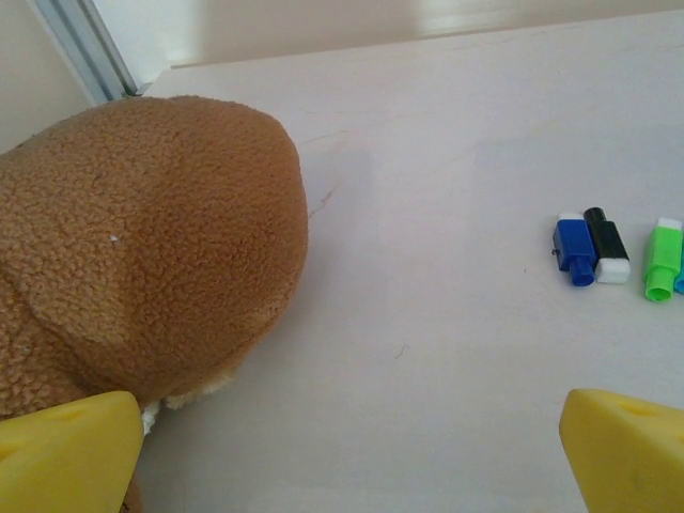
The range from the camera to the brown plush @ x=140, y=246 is 4.4in.
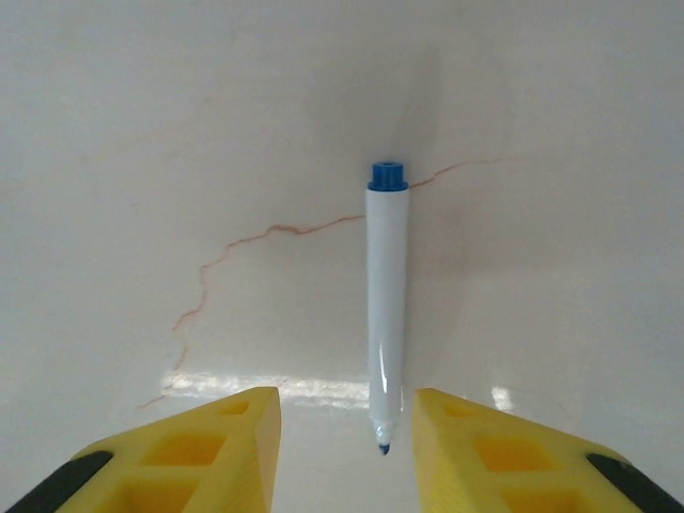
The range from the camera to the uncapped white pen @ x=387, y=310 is 4.4in.
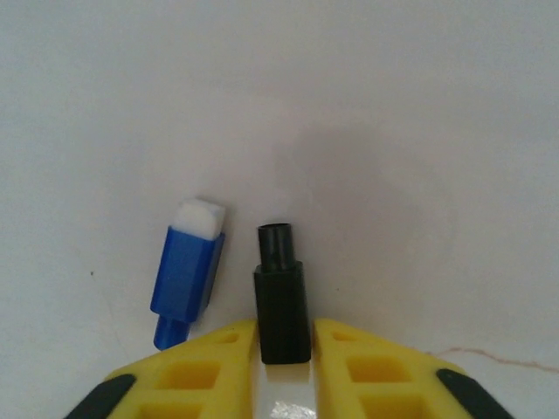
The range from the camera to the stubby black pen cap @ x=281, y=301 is 3.4in.
